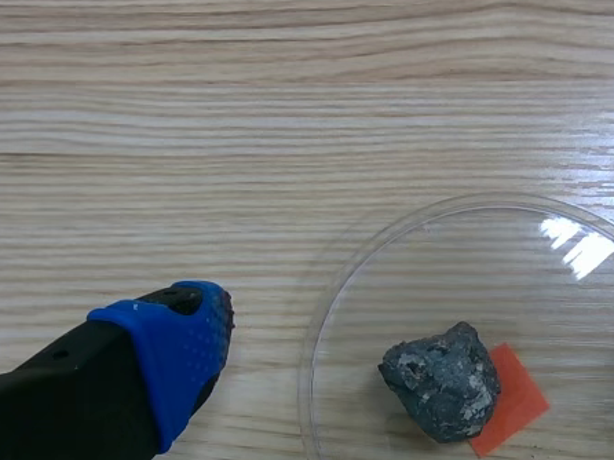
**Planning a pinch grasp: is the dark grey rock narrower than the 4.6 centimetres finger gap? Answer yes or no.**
yes

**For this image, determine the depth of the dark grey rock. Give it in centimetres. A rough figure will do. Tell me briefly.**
The camera sees the dark grey rock at a depth of 12 centimetres.

